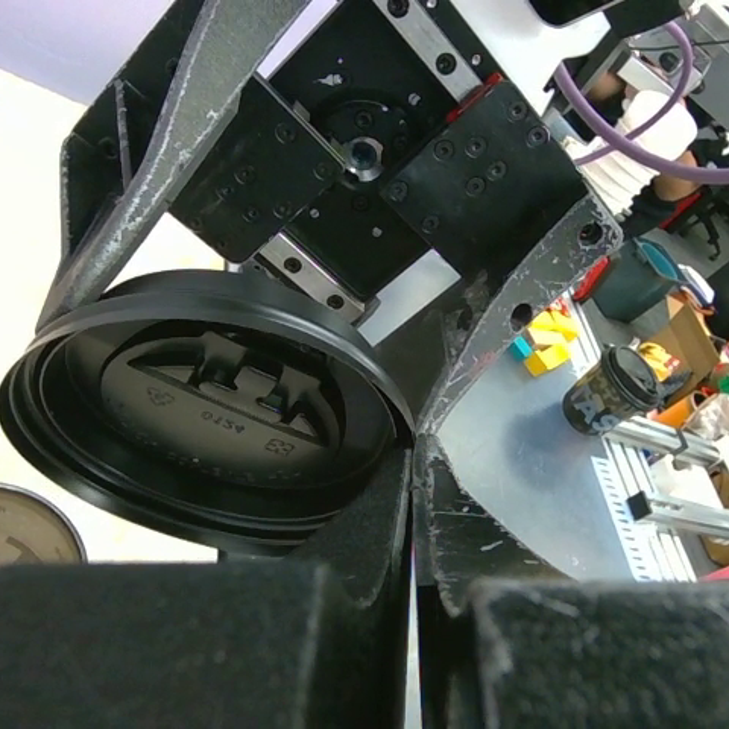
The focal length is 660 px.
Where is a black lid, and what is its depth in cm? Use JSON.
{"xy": [629, 371], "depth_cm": 76.7}
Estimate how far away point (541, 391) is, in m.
0.835
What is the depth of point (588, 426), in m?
0.813
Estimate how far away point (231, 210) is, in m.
0.199
